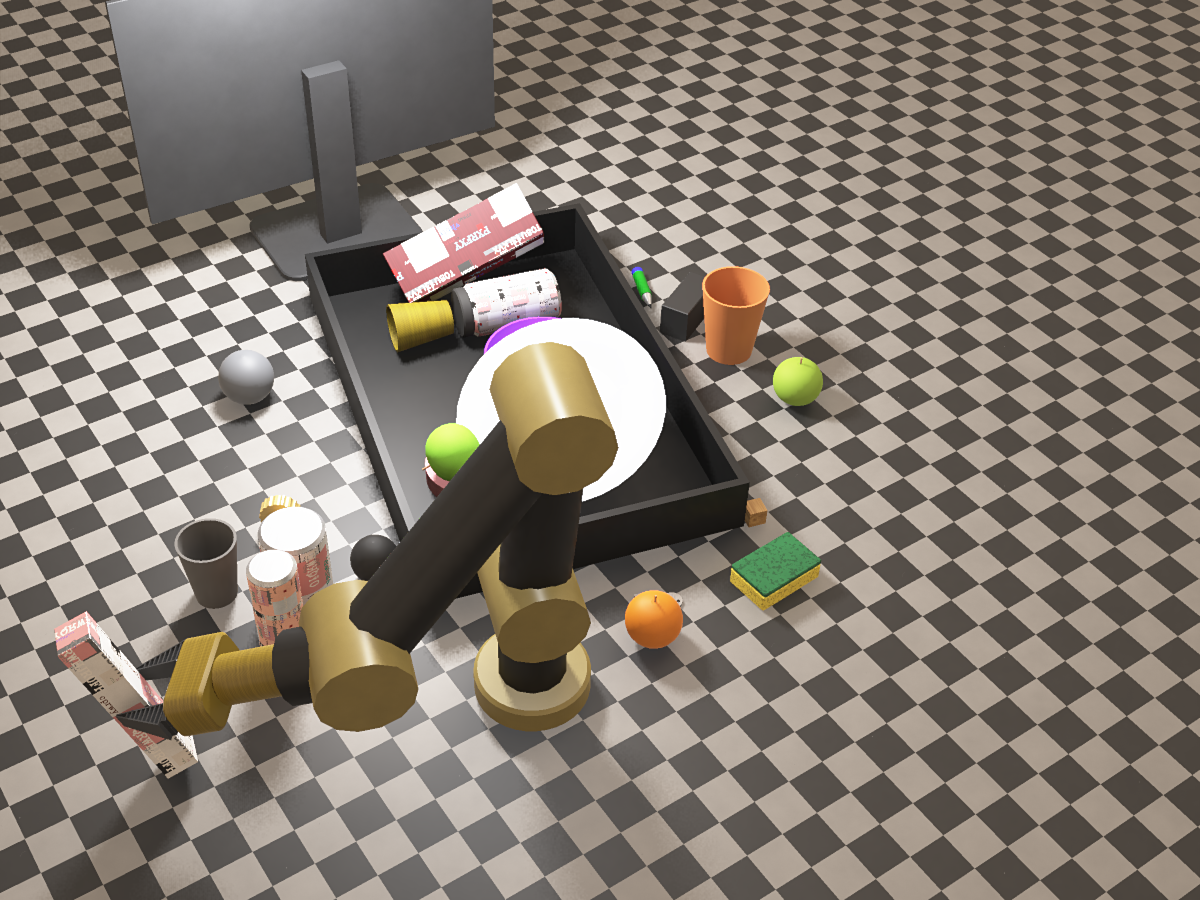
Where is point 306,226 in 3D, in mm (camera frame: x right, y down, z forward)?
(-432, -329, 2282)

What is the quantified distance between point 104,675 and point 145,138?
2.739 ft

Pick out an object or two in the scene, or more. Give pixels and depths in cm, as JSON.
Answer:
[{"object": "box", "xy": [119, 688], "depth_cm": 149.7}, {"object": "jar", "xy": [505, 301], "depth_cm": 208.0}]

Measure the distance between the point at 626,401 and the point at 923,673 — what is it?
48.9 cm

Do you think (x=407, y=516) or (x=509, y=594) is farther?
(x=407, y=516)

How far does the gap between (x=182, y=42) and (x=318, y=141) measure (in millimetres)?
238

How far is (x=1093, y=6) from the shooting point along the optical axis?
286.8 cm

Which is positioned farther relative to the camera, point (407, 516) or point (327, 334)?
point (327, 334)

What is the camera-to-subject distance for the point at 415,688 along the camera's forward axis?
1.435 meters

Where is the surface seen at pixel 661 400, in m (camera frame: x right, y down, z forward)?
(0.075, -0.061, 1.899)

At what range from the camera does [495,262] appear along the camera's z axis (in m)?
2.121

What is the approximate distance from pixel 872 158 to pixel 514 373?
48.95 inches

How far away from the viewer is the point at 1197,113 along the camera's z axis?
2605 millimetres

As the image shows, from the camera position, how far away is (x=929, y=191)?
7.918 feet

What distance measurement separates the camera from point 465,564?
142.0 cm

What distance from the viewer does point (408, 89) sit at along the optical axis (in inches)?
86.36

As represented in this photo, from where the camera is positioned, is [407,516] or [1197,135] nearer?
[407,516]

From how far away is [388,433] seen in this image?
197.7cm
